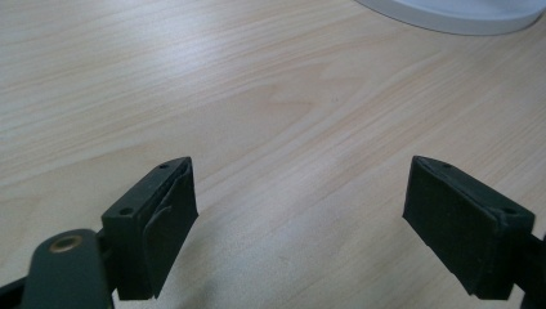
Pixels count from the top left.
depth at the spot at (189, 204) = 9 centimetres
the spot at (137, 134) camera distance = 13 centimetres
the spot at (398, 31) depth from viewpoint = 20 centimetres
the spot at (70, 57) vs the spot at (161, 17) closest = the spot at (70, 57)
